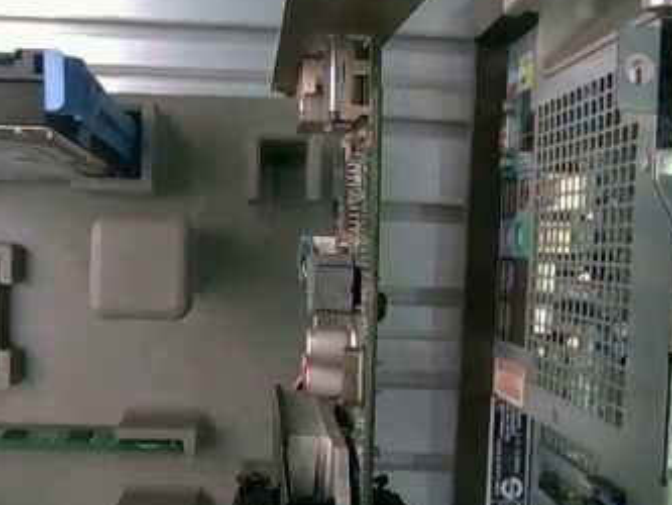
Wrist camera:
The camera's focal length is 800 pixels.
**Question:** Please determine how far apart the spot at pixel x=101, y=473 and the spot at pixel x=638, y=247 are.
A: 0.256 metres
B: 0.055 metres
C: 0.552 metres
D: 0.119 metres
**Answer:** A: 0.256 metres

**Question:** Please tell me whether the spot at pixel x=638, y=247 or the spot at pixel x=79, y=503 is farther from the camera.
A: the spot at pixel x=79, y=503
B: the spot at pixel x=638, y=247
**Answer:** A: the spot at pixel x=79, y=503

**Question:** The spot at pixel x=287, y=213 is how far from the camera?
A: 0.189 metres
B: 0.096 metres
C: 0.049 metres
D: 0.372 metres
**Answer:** D: 0.372 metres

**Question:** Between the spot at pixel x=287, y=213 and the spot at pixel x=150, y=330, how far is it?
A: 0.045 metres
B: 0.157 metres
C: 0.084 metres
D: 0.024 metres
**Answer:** C: 0.084 metres

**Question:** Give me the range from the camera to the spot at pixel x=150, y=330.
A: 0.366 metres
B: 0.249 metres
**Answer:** A: 0.366 metres

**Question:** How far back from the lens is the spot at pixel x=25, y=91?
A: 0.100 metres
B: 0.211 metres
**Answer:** B: 0.211 metres

